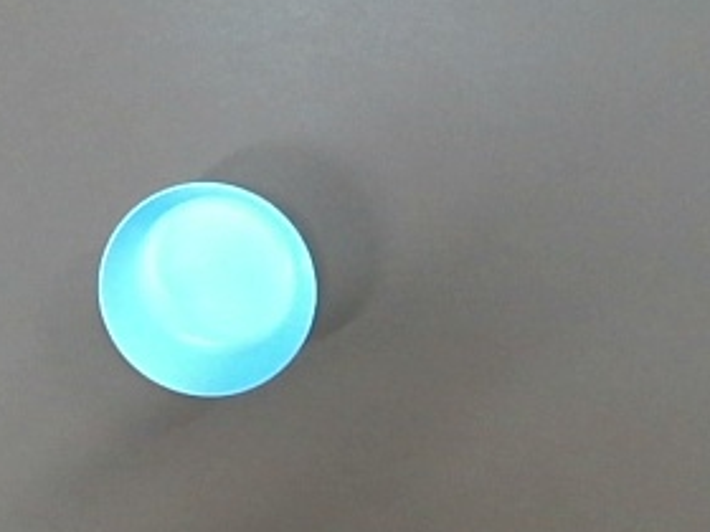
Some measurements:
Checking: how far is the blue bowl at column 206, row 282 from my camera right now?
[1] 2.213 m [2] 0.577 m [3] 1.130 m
2
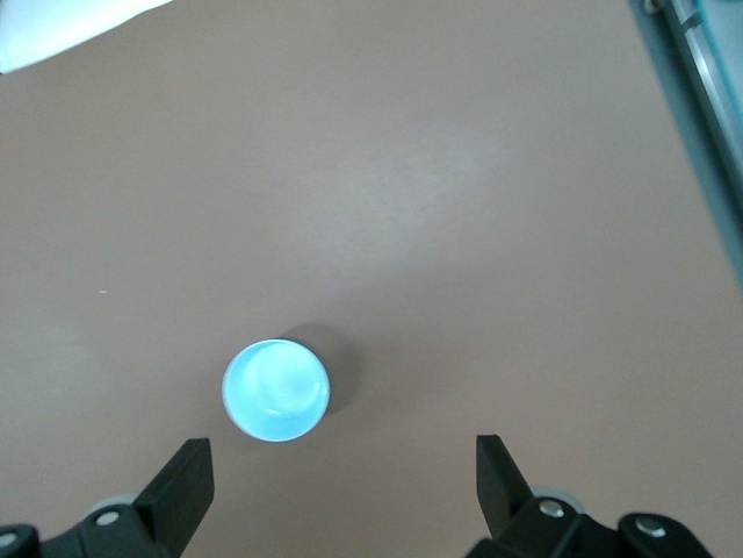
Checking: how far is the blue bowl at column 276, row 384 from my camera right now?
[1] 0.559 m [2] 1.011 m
1
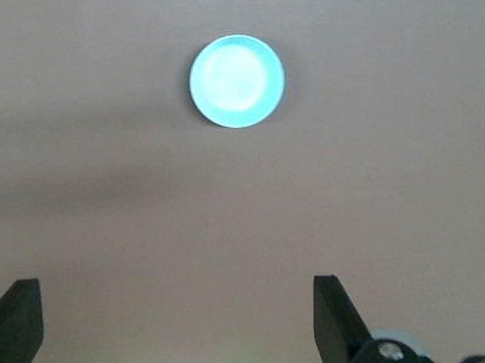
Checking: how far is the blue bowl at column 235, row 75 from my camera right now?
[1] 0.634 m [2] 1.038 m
1
